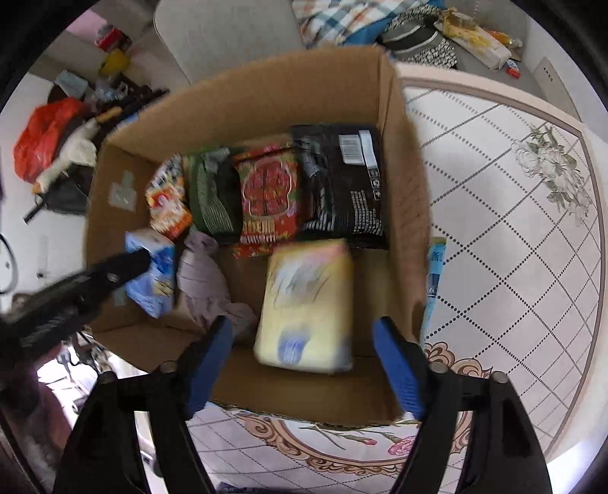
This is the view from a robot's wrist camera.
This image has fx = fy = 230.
Could you estimate how far the flat blue packet at 435,274 is from the camera?
Answer:
The depth is 7.0 in.
what depth is the cardboard box at 403,190 at
Answer:
It's 5.5 in away.
Which one is farther, camera-wise: the yellow tissue pack at 308,304 or the mauve cloth at 201,281?
Answer:
The mauve cloth is deeper.
Let me know the depth of the spot at 415,190.
Answer:
That's 4.5 in.
Report the point-to-point distance between the mauve cloth at 201,281 and the yellow tissue pack at 308,304.
Answer:
Just about 4.3 in.
What's the depth to the blue tissue pack at 152,277?
Answer:
9.0 in or so.
Checking: how far is the spot at 398,284 from my camera right now?
Answer:
About 6.3 in.
